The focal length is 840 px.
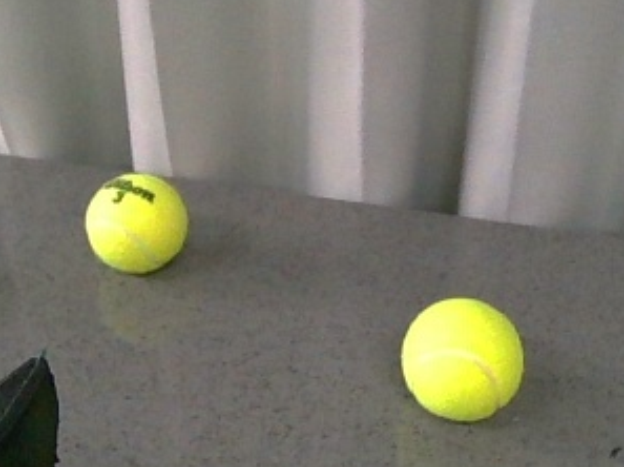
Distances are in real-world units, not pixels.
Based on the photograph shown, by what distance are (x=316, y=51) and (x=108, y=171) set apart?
0.22m

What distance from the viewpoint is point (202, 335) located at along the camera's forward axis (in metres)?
0.54

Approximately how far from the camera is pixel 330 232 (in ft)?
2.14

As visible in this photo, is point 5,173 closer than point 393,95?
No

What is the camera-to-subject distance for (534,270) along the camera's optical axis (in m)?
0.61

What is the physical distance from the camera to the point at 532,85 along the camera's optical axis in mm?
588

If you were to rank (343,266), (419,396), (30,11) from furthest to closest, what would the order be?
1. (30,11)
2. (343,266)
3. (419,396)

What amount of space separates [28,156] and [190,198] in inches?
6.39

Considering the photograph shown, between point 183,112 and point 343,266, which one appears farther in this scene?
point 183,112

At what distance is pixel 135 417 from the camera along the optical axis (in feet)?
1.58

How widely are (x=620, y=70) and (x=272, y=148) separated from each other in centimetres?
28.3

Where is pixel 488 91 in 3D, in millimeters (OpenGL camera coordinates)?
(129, 104, -609)

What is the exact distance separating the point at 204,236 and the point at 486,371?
27.2 centimetres

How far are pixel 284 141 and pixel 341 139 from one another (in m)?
0.06

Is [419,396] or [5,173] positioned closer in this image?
[419,396]

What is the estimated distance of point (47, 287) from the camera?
1.910ft

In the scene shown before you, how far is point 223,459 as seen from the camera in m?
0.46

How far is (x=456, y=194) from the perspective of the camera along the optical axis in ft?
2.27

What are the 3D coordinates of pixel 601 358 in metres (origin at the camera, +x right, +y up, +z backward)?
(0.183, -0.079, -0.529)

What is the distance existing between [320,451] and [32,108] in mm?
418

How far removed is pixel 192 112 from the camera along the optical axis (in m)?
0.68

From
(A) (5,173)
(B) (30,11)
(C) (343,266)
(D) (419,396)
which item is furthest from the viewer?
(A) (5,173)

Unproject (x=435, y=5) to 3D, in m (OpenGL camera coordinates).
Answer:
(0.090, 0.166, -0.601)
